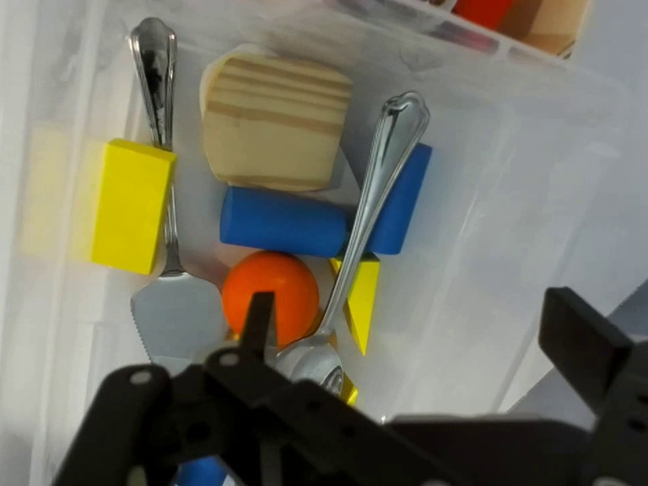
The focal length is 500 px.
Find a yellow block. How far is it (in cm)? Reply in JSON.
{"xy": [137, 164], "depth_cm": 23.6}
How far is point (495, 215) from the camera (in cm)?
33.5
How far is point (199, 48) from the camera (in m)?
0.238
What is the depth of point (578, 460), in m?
0.078
